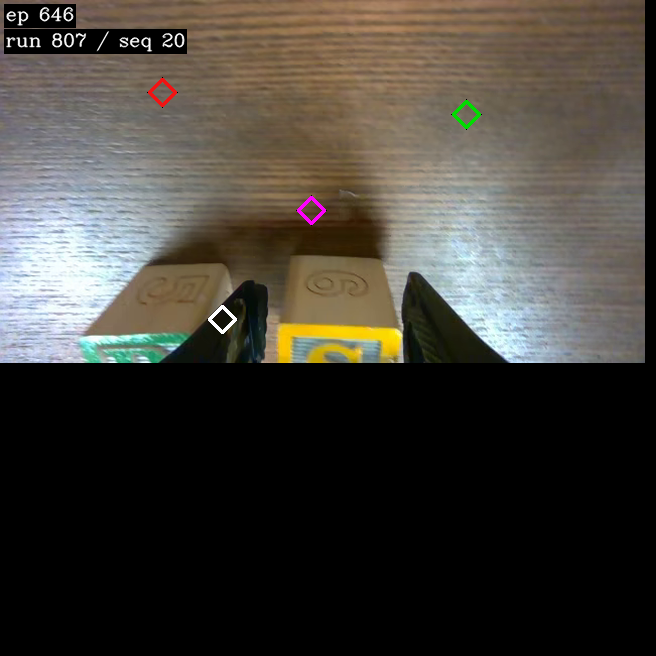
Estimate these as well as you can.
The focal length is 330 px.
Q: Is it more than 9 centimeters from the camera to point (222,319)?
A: no
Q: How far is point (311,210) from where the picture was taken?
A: 10.4 centimeters
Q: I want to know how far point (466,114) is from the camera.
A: 9.3 centimeters
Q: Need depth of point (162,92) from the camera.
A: 9.3 centimeters
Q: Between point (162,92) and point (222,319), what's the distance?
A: 6.5 centimeters
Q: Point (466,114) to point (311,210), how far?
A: 5.4 centimeters
